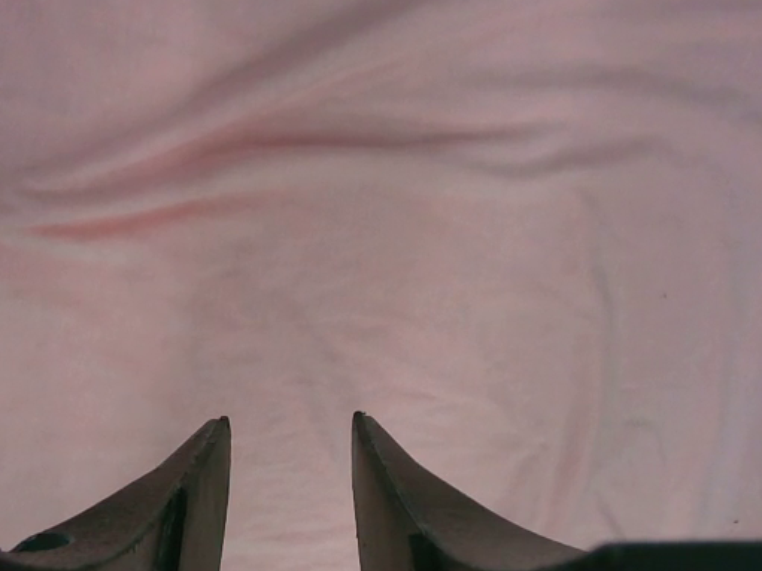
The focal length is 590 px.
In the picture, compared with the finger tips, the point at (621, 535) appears lower.
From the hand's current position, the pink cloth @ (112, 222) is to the left.
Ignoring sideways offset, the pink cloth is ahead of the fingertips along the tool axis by 11 cm.
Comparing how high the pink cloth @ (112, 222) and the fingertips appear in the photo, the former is higher.
